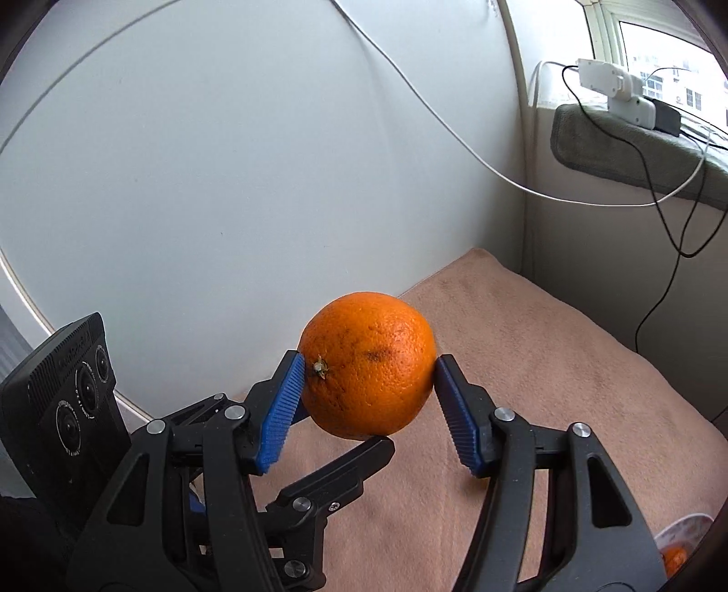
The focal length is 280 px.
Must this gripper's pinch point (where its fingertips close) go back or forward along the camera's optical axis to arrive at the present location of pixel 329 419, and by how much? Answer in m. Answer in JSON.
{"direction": "back", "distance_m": 0.020}

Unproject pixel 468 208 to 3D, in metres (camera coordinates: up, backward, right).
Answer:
(0.103, -0.338, 0.133)

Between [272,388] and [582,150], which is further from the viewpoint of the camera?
[582,150]

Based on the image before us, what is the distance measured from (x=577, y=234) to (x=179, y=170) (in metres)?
0.48

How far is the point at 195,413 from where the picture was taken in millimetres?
130

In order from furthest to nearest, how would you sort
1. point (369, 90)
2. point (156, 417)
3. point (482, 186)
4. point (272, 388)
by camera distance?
point (482, 186)
point (156, 417)
point (369, 90)
point (272, 388)

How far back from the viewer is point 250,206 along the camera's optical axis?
205 mm

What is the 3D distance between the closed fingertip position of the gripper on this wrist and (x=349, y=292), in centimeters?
17.6

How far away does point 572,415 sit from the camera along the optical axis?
0.580 feet

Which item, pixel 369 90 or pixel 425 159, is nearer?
pixel 369 90

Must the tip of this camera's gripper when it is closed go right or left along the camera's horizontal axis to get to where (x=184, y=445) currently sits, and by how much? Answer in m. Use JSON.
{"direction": "left", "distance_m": 0.056}

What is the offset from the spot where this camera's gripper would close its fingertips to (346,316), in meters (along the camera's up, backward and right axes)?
(0.024, 0.010, -0.009)

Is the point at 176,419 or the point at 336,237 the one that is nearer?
the point at 176,419

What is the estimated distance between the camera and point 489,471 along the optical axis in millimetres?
61

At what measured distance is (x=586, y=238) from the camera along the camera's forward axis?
31.3 centimetres

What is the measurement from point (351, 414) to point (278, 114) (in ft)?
0.68

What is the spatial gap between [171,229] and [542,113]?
0.46m

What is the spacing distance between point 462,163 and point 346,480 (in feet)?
1.07

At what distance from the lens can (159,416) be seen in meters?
0.24

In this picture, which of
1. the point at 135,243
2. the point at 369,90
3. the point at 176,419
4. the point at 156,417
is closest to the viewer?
the point at 176,419

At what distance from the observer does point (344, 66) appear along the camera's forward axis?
18.0 cm

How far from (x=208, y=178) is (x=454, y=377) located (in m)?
0.21

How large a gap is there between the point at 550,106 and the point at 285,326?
0.45 meters

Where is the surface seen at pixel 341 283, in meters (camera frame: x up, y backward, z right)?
(0.005, -0.290, -0.025)

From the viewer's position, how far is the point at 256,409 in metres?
0.08

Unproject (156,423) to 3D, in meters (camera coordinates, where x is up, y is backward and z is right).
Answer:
(-0.042, -0.062, -0.066)

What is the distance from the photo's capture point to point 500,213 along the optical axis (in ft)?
1.24
